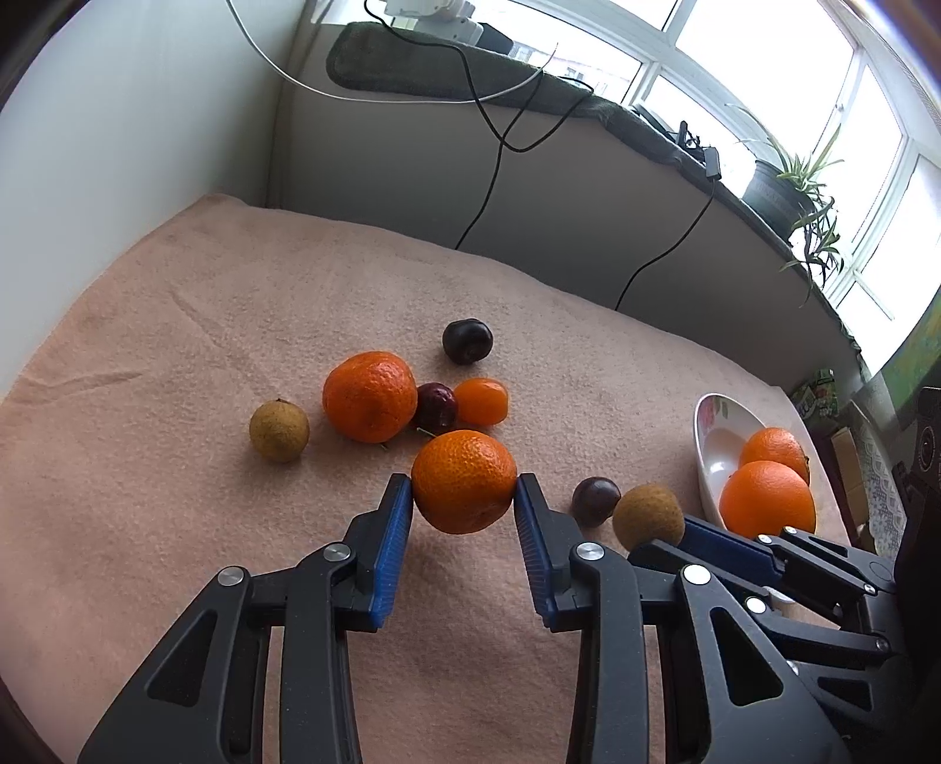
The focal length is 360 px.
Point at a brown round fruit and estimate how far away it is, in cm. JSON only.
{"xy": [279, 428], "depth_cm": 12.3}
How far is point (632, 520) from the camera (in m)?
0.113
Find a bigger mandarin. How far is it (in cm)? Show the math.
Position in the image: (462, 473)
Edges: (412, 487), (516, 476)
Size in the image = √((516 − 412)² + (487 − 476)²) = 105 px
True size ≈ 3.5 cm
Depth = focal length × true size / size in the image = 360 × 3.5 / 105 = 12.0 cm
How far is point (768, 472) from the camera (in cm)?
15.7
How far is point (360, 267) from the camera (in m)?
0.236
